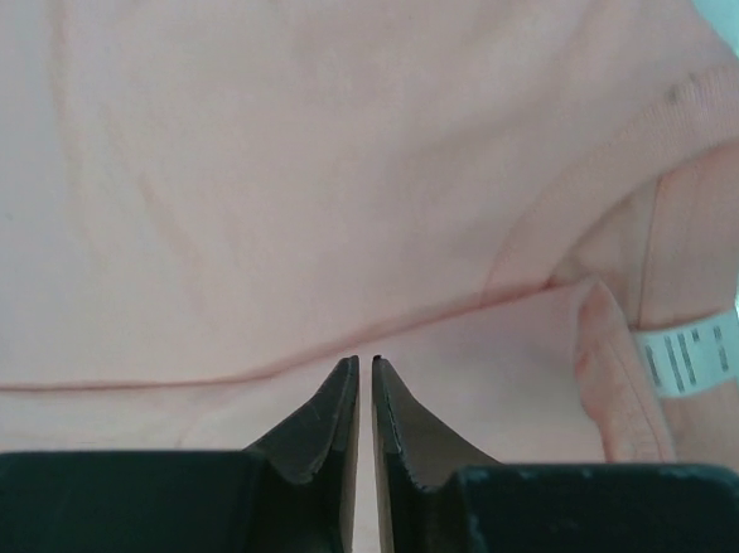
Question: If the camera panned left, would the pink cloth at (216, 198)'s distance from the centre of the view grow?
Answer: No.

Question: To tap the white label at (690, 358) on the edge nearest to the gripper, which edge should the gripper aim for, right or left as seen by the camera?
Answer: Left.

